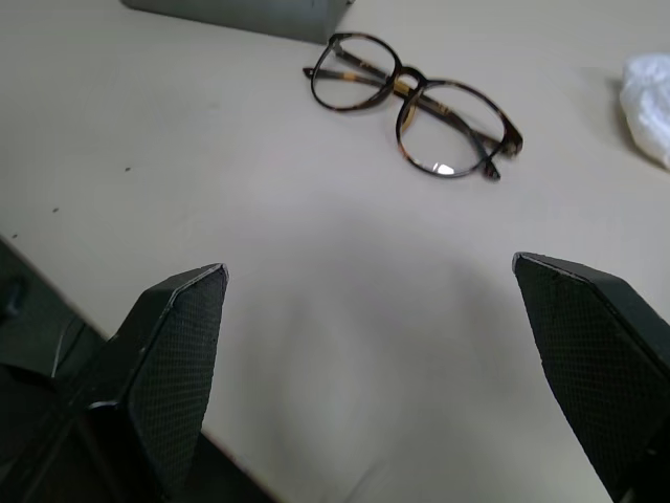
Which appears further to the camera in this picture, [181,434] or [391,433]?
[391,433]

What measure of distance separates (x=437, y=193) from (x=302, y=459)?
0.126 metres

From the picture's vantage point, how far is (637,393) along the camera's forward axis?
0.197 ft

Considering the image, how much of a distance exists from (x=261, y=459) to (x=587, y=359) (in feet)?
0.323

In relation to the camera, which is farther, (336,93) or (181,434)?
(336,93)

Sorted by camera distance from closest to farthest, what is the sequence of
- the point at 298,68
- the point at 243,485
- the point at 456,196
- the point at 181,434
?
the point at 181,434
the point at 243,485
the point at 456,196
the point at 298,68

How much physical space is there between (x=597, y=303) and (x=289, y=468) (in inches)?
3.95

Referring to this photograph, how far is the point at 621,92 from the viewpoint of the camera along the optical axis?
22.6cm

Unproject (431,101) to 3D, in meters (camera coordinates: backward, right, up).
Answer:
(-0.230, 0.056, 0.083)

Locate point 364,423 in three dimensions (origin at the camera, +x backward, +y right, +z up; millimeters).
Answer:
(-133, 11, -56)

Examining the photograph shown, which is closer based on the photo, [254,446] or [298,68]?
[254,446]

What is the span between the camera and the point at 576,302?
0.247ft

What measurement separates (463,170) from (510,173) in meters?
0.023

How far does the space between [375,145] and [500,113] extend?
63 mm

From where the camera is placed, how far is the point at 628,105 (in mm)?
218

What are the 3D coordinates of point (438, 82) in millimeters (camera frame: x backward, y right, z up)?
(-215, 55, 87)

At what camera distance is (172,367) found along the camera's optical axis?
67 mm

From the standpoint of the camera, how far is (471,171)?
0.199m

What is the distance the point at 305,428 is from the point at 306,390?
1.2 centimetres

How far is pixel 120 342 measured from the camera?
0.205ft

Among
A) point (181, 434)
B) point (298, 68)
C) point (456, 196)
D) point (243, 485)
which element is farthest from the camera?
point (298, 68)

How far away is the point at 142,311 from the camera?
0.069 m

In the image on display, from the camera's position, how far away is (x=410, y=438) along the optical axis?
12.7 cm
